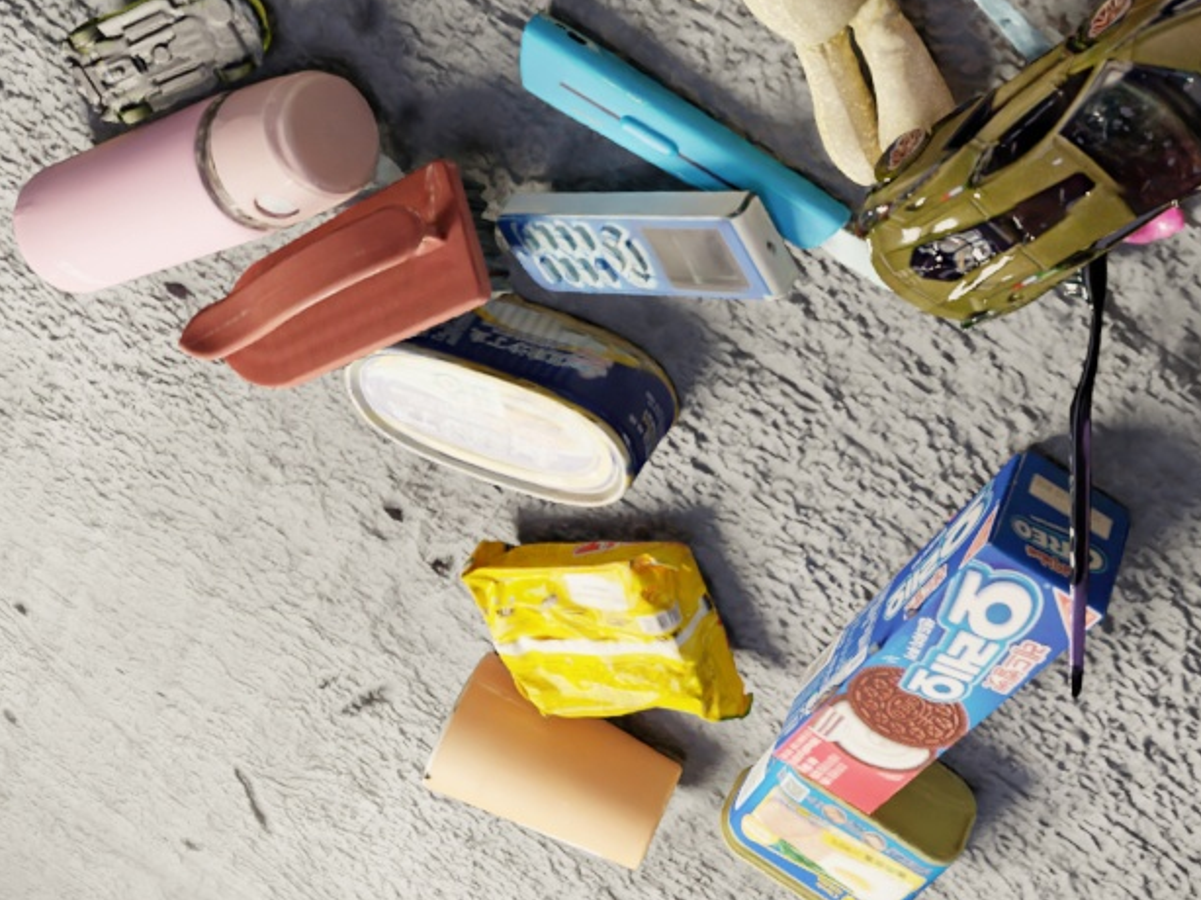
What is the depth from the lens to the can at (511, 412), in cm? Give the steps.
Edge pixels: (347, 366), (638, 475)
Real size across the view: about 14.0 cm
Size in pixels = sqrt((638 - 347)^2 + (475 - 366)^2) = 311 px
Focal length: about 1790 px
Distance from the camera = focal length * real size / size in pixels = 1790 * 14.0 / 311 = 80.6 cm
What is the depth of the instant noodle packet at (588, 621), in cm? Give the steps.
Edge pixels: (462, 575), (749, 707)
Real size across the view: about 15.6 cm
Size in pixels = sqrt((749 - 462)^2 + (707 - 575)^2) = 316 px
Distance from the camera = focal length * real size / size in pixels = 1790 * 15.6 / 316 = 88.4 cm
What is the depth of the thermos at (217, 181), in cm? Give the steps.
Edge pixels: (16, 247), (377, 122)
Real size across the view: about 17.4 cm
Size in pixels = sqrt((377 - 16)^2 + (247 - 122)^2) = 382 px
Distance from the camera = focal length * real size / size in pixels = 1790 * 17.4 / 382 = 81.5 cm
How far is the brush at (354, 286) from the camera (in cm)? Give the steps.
Edge pixels: (184, 350), (469, 207)
Real size across the view: about 13.5 cm
Size in pixels = sqrt((469 - 184)^2 + (350 - 207)^2) = 319 px
Distance from the camera = focal length * real size / size in pixels = 1790 * 13.5 / 319 = 75.8 cm
